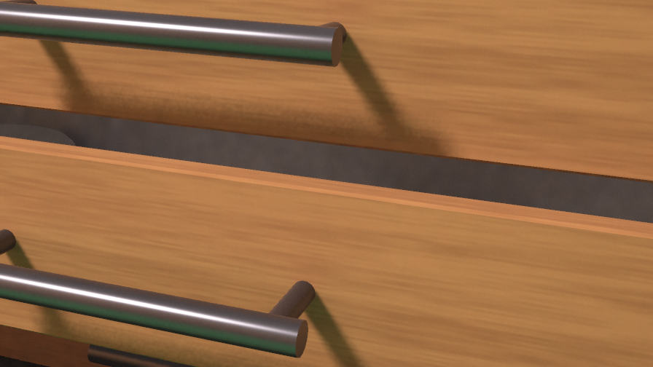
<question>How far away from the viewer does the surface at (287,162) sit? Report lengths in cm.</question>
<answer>Approx. 42.1 centimeters</answer>
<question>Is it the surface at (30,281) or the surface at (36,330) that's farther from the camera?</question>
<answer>The surface at (36,330)</answer>
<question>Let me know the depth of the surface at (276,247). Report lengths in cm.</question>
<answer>Approx. 25.6 centimeters</answer>
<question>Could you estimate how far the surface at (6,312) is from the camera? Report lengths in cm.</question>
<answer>Approx. 29.8 centimeters</answer>
